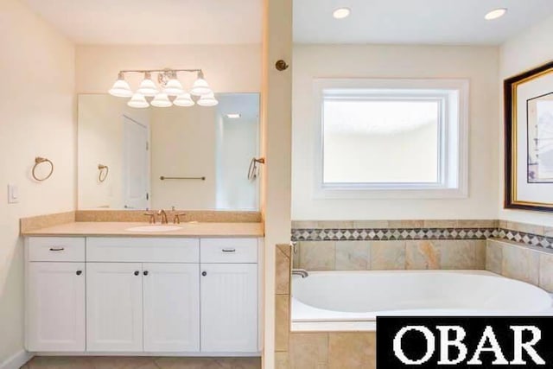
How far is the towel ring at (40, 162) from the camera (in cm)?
224.4
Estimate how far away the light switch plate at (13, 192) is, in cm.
203.5
